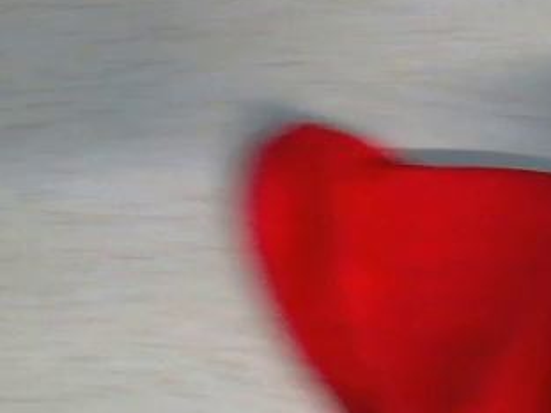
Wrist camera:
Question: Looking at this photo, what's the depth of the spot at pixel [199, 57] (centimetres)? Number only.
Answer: 31.5

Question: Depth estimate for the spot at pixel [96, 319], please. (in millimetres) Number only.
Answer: 269

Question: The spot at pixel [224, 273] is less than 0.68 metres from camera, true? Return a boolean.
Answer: True

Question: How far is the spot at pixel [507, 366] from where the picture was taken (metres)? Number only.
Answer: 0.277

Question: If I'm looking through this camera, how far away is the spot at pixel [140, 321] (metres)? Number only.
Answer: 0.272

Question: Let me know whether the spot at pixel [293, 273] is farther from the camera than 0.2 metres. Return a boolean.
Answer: True

